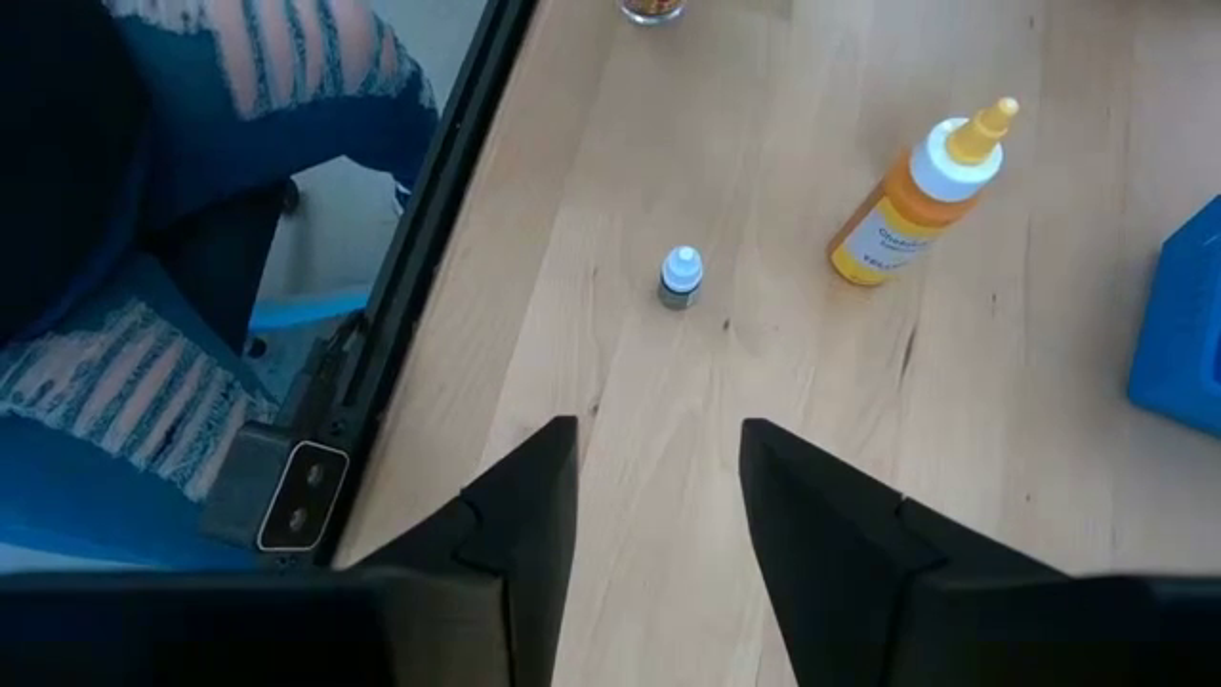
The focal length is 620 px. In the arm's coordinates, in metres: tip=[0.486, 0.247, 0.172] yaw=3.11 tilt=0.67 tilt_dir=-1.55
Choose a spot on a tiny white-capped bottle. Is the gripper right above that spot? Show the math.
Tiny white-capped bottle: pixel (682, 277)
Going straight down, the gripper lands at: (646, 503)
Gap right in the picture: about 0.016 m
Gap up in the picture: about 0.094 m
Picture right, in the arm's axes = (cos(yaw), sin(yaw)) = (cos(3.11), sin(3.11)) = (-1.000, 0.032)
Picture up, in the arm's axes = (-sin(yaw), cos(yaw)) = (-0.032, -1.000)
Move = gap right * picture right + gap up * picture up = 0.016 * (-1.000, 0.032) + 0.094 * (-0.032, -1.000) = (-0.019, -0.093) m
Target = tip + move = (0.486, 0.247) + (-0.019, -0.093) = (0.467, 0.154) m
Length of the move = sqrt((-0.019)^2 + (-0.093)^2) = 0.095 m
Lined up (within 0.02 m)? 0.095 >= 0.02, so no
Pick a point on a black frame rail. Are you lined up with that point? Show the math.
Black frame rail: pixel (413, 287)
Going straight down, the gripper lands at: (646, 503)
Gap right in the picture: about -0.115 m
Gap up in the picture: about 0.103 m
Picture right, in the arm's axes = (cos(yaw), sin(yaw)) = (cos(3.11), sin(3.11)) = (-1.000, 0.032)
Picture up, in the arm's axes = (-sin(yaw), cos(yaw)) = (-0.032, -1.000)
Move = gap right * picture right + gap up * picture up = -0.115 * (-1.000, 0.032) + 0.103 * (-0.032, -1.000) = (0.112, -0.107) m
Target = tip + move = (0.486, 0.247) + (0.112, -0.107) = (0.598, 0.140) m
Length of the move = sqrt(0.112^2 + (-0.107)^2) = 0.155 m
Lined up (within 0.02 m)? 0.155 >= 0.02, so no
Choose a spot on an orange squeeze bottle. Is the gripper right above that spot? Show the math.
Orange squeeze bottle: pixel (922, 191)
Going straight down, the gripper lands at: (646, 503)
Gap right in the picture: about 0.103 m
Gap up in the picture: about 0.108 m
Picture right, in the arm's axes = (cos(yaw), sin(yaw)) = (cos(3.11), sin(3.11)) = (-1.000, 0.032)
Picture up, in the arm's axes = (-sin(yaw), cos(yaw)) = (-0.032, -1.000)
Move = gap right * picture right + gap up * picture up = 0.103 * (-1.000, 0.032) + 0.108 * (-0.032, -1.000) = (-0.106, -0.105) m
Target = tip + move = (0.486, 0.247) + (-0.106, -0.105) = (0.380, 0.142) m
Length of the move = sqrt((-0.106)^2 + (-0.105)^2) = 0.149 m
Lined up (within 0.02 m)? 0.149 >= 0.02, so no
